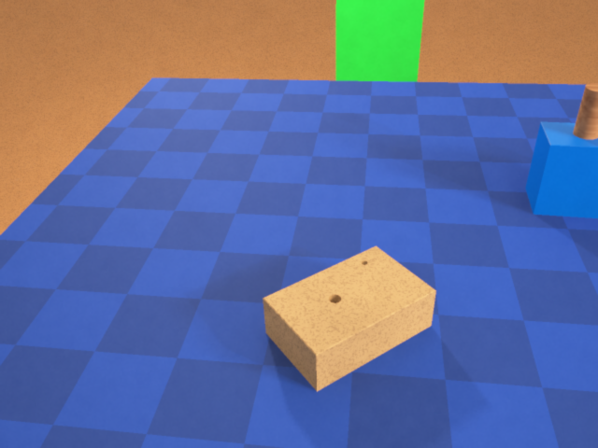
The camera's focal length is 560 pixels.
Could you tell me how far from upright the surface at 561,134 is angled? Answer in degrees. 90°
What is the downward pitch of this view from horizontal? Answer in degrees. 35°
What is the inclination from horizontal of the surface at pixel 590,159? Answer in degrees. 90°
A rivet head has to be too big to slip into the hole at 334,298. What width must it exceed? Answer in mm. 7 millimetres
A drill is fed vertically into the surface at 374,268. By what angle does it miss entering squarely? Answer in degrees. 0°
